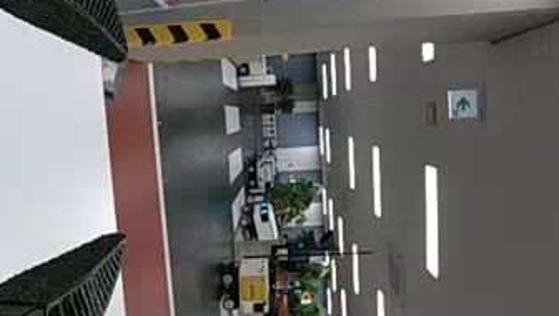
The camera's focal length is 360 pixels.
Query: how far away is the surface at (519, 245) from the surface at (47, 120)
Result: They're about 305.6 centimetres apart.
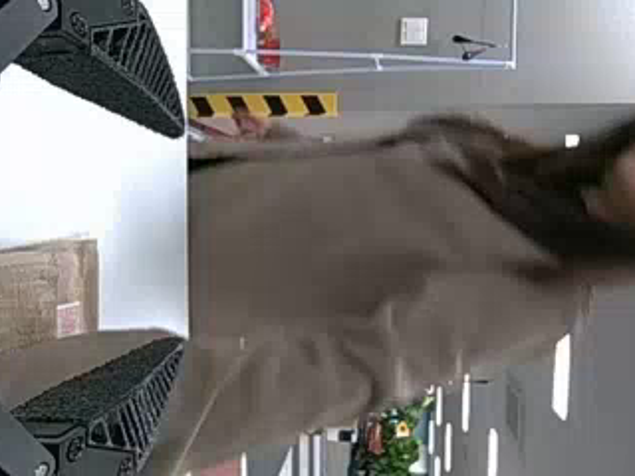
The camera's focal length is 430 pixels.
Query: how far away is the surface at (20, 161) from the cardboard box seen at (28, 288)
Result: They're about 9.8 centimetres apart.
